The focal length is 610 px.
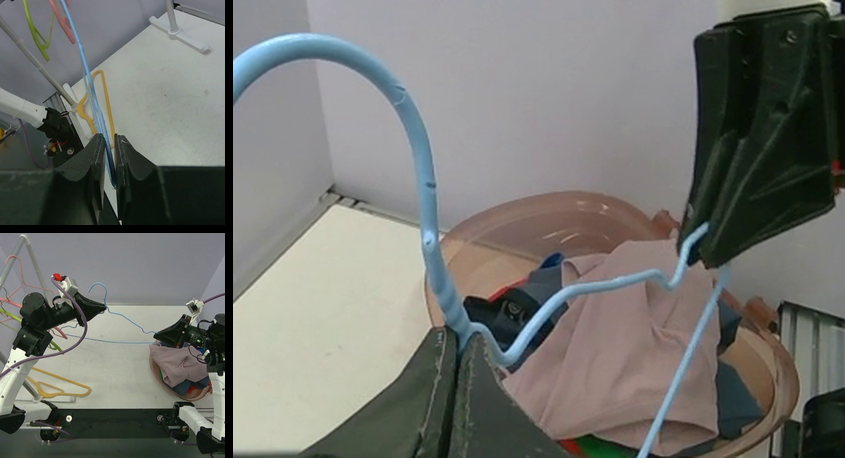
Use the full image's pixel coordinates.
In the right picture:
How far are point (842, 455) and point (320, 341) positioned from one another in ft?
1.94

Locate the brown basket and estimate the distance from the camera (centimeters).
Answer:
[553,201], 86.0 centimeters

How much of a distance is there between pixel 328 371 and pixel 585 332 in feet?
1.14

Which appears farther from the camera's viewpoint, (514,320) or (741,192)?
(514,320)

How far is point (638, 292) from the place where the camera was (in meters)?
0.59

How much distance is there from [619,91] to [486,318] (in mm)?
329

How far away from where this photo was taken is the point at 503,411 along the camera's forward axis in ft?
0.30

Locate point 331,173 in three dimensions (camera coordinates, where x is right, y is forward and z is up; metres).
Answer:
(-0.359, 1.038, 0.095)

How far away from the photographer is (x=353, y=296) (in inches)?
32.70

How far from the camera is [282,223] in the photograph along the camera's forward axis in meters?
0.93

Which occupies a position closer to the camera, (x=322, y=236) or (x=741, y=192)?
(x=741, y=192)

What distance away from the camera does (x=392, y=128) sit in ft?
3.08

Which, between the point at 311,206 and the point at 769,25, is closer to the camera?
the point at 769,25

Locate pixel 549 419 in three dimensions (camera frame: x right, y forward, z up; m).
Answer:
(0.009, 0.541, -0.171)

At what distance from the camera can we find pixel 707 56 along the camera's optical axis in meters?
0.34

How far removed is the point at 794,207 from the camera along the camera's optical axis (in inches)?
13.19

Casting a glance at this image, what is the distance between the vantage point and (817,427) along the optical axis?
1.904 feet

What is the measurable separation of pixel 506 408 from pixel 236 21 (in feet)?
2.61
